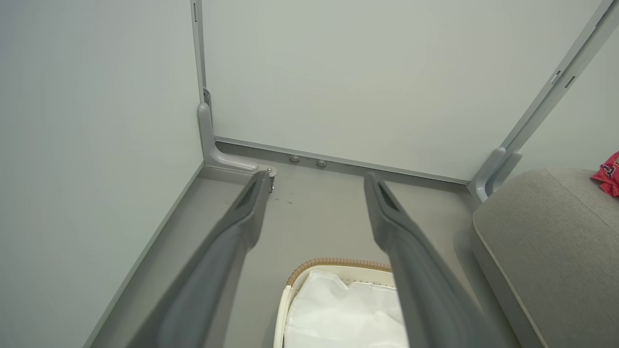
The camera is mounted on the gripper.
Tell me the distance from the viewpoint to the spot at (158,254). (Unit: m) 0.52 m
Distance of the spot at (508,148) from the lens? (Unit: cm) 76 cm
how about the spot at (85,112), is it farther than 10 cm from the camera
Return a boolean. true
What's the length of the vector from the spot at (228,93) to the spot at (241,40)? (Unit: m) 0.15 m
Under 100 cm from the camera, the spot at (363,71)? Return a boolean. true
